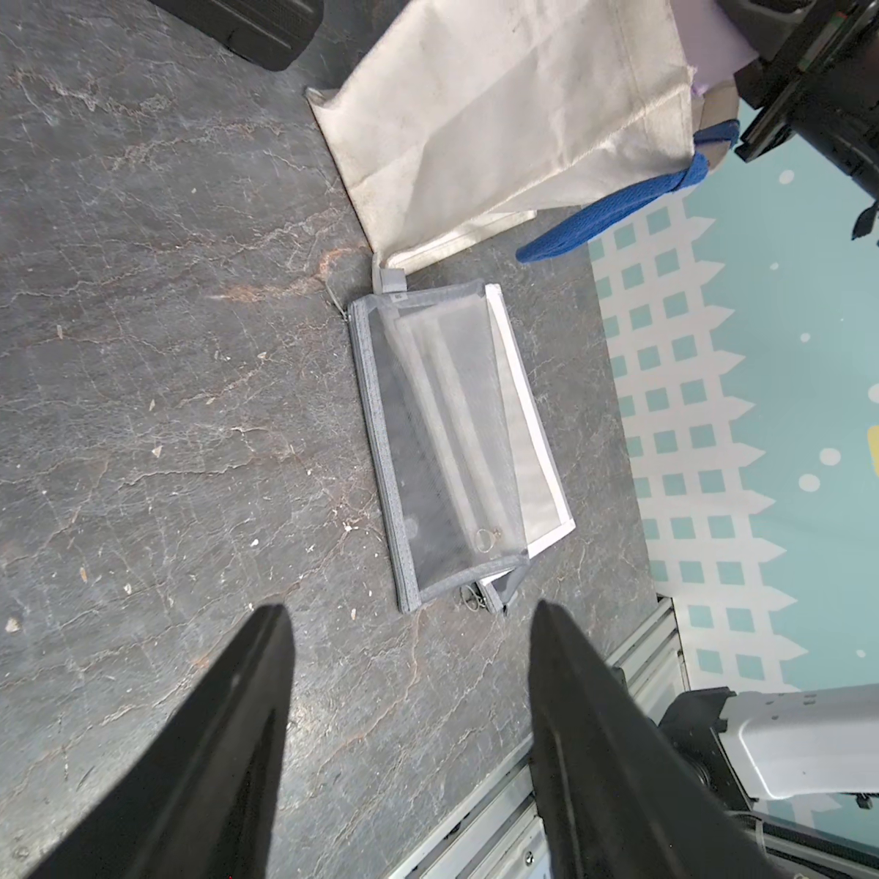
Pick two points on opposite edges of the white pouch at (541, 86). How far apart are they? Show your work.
Physical size ≈ 24.6 cm
Opposite edges: (336, 163), (678, 36)
Size in the image = √((678 - 336)² + (163 - 36)²) = 365 px
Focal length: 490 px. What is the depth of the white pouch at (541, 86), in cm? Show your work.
Distance = focal length × physical size / size in the image = 490 × 24.6 / 365 = 33.0 cm
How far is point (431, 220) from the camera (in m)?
0.390
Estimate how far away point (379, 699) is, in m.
0.344
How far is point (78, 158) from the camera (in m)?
0.270
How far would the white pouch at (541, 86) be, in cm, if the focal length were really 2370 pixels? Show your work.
Distance = focal length × physical size / size in the image = 2370 × 24.6 / 365 = 159.7 cm
